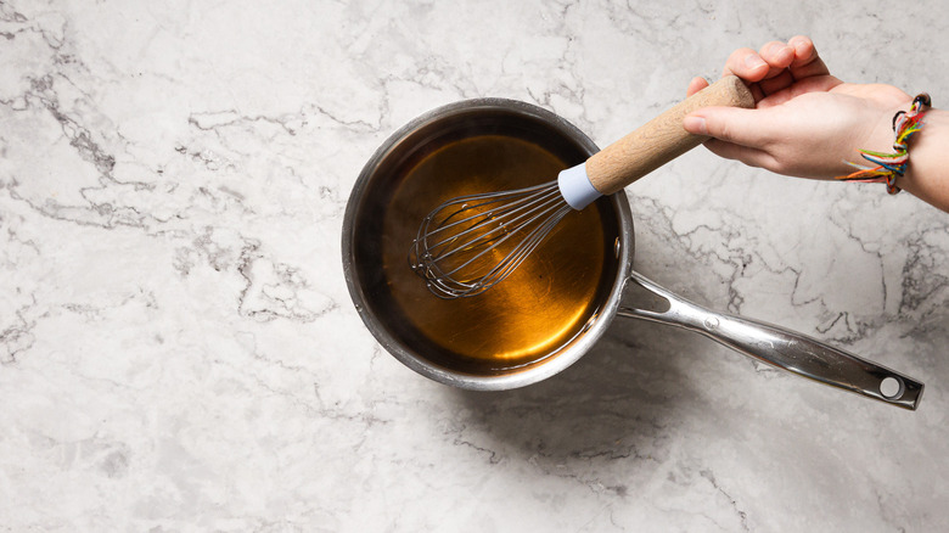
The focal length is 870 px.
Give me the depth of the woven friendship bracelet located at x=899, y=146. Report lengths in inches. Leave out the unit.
16.8
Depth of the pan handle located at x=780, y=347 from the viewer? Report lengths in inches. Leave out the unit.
18.5
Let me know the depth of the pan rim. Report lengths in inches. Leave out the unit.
19.0
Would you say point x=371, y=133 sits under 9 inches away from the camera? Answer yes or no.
No.
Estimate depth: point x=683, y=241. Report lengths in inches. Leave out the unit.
21.6
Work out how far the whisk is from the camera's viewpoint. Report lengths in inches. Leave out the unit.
20.2
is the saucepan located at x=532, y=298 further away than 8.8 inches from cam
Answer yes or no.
Yes.
